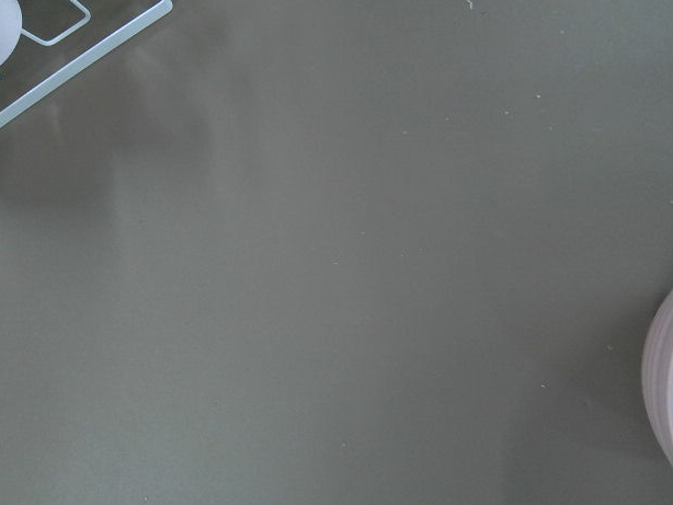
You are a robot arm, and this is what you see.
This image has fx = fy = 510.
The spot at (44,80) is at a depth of 39.4 cm.
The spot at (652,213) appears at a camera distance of 36.7 cm.
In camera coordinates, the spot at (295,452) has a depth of 38.3 cm.
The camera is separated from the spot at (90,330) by 39.6 cm.
